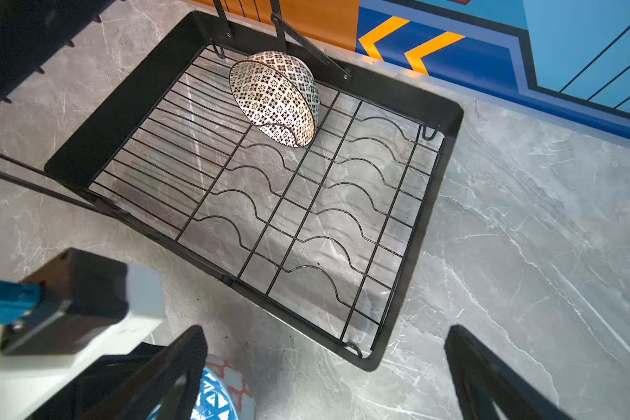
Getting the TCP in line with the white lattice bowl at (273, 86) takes 3 inches left and 3 inches up.
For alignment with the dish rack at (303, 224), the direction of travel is left.
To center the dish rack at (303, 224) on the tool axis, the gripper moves 1 inch left and 3 inches down.
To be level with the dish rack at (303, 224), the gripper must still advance 8 inches.
